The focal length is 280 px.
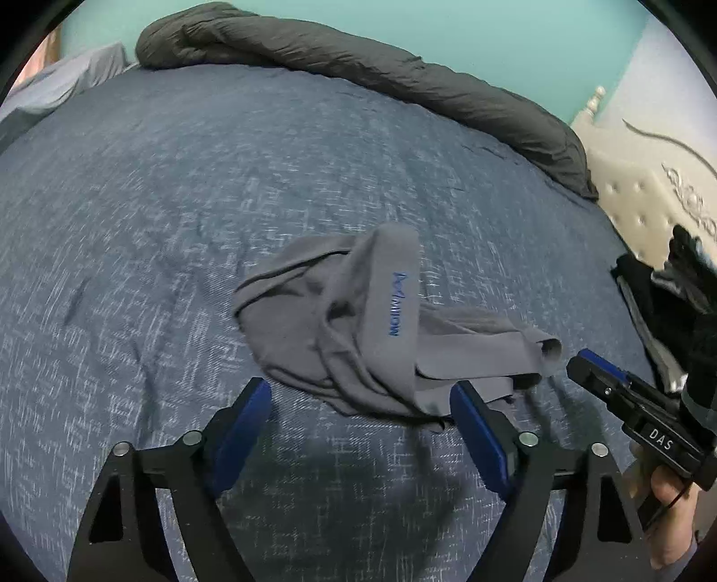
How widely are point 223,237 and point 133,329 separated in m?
0.094

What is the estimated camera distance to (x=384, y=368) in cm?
13.9

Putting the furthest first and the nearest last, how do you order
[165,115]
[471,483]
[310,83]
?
[310,83] → [165,115] → [471,483]

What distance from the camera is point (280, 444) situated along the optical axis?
12.8 cm

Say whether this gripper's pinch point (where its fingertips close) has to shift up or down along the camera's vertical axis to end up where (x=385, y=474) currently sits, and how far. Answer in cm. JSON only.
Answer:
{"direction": "down", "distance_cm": 6.2}

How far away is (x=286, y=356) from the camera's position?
148 millimetres

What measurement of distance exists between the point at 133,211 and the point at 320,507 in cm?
25.4

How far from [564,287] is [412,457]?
354 millimetres

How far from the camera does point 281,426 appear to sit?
5.24 inches

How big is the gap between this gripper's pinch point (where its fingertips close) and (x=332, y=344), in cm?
2.6

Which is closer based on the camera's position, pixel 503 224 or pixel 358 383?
pixel 358 383

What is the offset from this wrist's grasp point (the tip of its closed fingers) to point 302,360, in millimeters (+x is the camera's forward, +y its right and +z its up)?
(19, -32, 3)

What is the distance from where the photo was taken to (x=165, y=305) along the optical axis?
0.461 ft

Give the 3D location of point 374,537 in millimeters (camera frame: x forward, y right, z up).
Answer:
(109, 8, -127)

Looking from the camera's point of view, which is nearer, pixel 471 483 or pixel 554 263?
pixel 471 483

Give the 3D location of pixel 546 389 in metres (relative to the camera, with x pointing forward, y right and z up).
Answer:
(0.207, 0.174, -0.081)

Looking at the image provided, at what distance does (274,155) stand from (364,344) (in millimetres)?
242

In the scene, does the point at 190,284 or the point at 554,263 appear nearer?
the point at 190,284

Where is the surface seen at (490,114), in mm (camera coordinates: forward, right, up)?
(629, 396, 579)

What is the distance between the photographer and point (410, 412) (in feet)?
0.468

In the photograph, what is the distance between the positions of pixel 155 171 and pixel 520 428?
40.7 cm

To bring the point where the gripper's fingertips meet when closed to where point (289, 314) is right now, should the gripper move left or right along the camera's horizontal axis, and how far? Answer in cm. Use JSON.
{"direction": "left", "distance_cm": 4.3}

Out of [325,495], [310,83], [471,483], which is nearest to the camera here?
[325,495]

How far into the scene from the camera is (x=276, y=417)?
135 mm

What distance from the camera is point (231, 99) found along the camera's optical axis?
34.7 cm

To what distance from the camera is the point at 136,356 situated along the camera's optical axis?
0.118 meters

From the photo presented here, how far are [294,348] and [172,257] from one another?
4.32 inches
